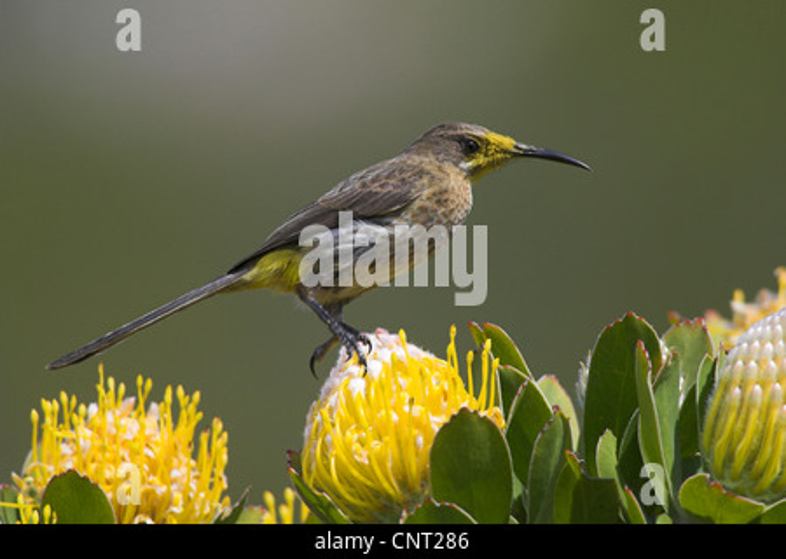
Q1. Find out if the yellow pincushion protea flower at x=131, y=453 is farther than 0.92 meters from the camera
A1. No

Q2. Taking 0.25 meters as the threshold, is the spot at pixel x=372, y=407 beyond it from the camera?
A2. Yes

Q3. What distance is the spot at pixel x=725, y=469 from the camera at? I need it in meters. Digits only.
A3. 0.580

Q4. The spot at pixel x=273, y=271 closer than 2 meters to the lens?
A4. Yes

